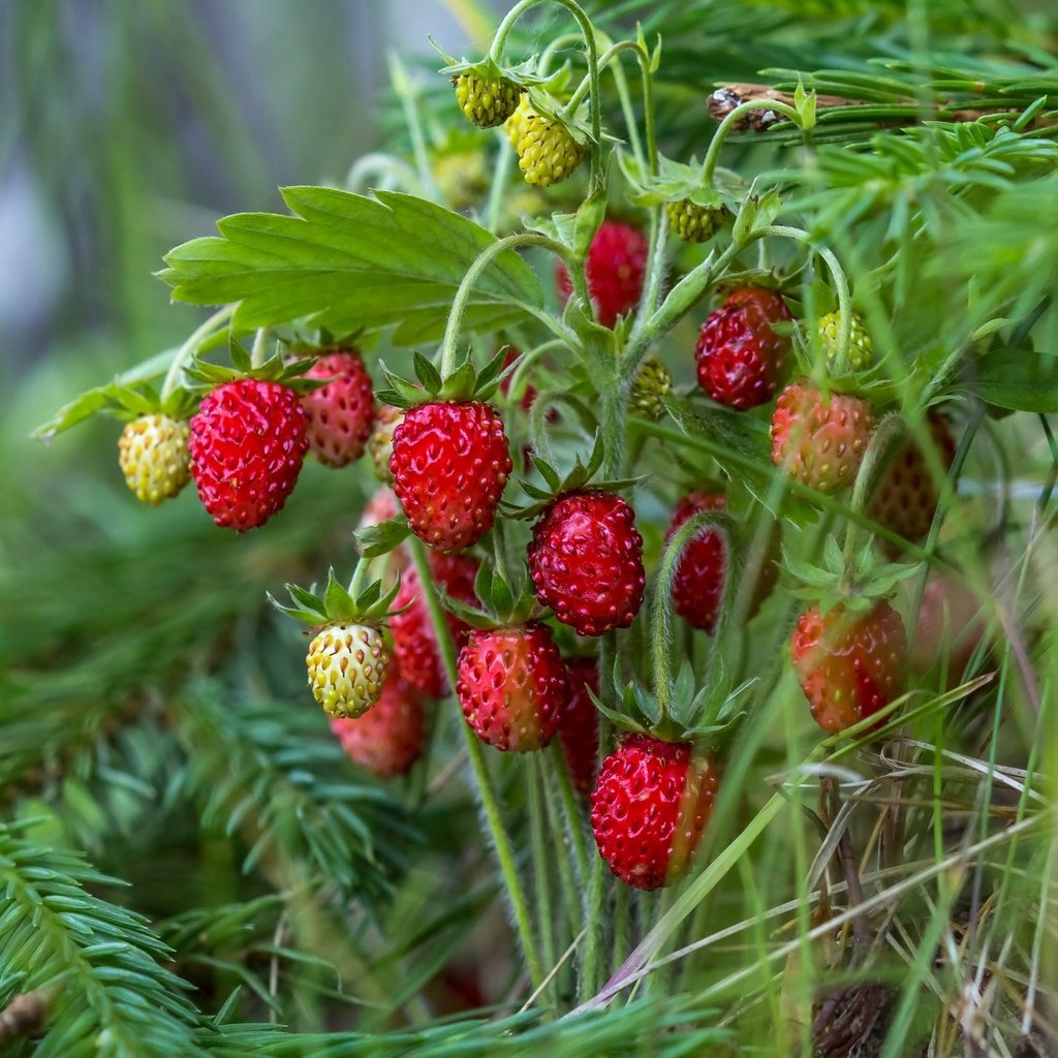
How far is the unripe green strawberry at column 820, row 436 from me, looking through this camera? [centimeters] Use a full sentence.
The range from the camera to the unripe green strawberry at column 820, row 436 is 17.5 centimeters.
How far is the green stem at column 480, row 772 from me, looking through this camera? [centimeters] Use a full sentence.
The range from the camera to the green stem at column 480, row 772 is 19.5 centimeters.
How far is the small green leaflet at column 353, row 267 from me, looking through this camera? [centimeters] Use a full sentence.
The range from the camera to the small green leaflet at column 353, row 267 is 18.7 centimeters.
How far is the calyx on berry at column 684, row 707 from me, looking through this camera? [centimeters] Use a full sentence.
The range from the camera to the calyx on berry at column 684, row 707 is 17.9 centimeters.
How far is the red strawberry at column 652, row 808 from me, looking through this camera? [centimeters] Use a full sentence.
The range from the camera to the red strawberry at column 652, row 808 is 17.3 centimeters.
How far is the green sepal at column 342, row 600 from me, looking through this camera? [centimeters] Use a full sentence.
The range from the camera to the green sepal at column 342, row 600 is 18.3 centimeters.
